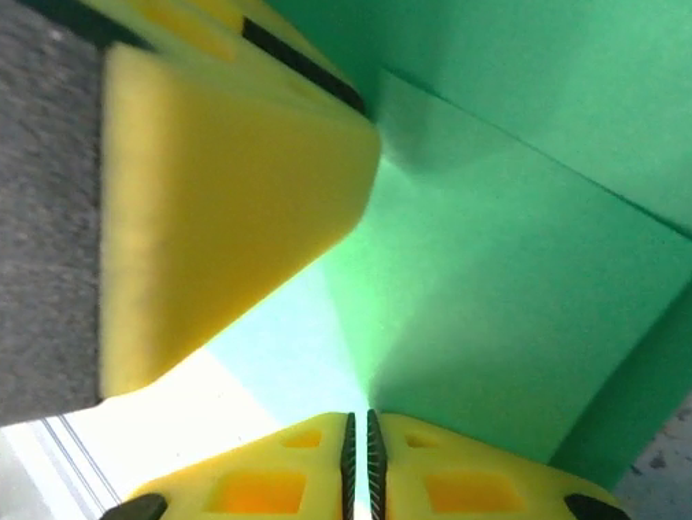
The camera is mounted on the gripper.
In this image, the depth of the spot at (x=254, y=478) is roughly 0.071 m.
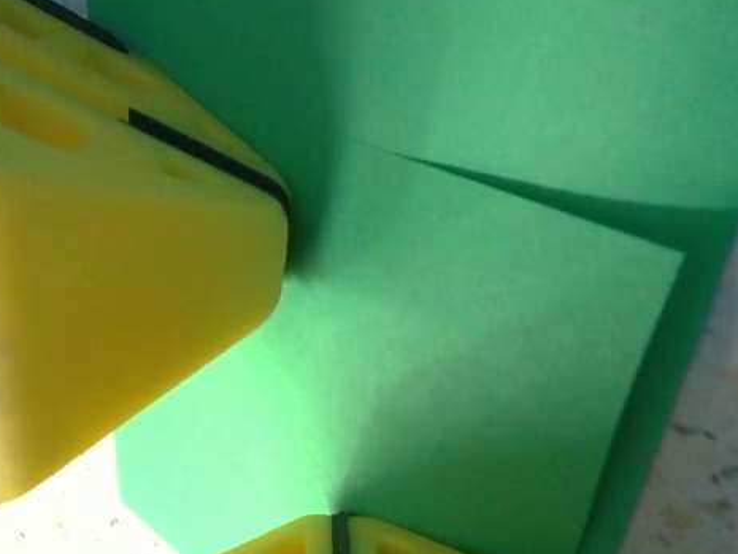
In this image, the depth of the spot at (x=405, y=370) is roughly 0.077 m.
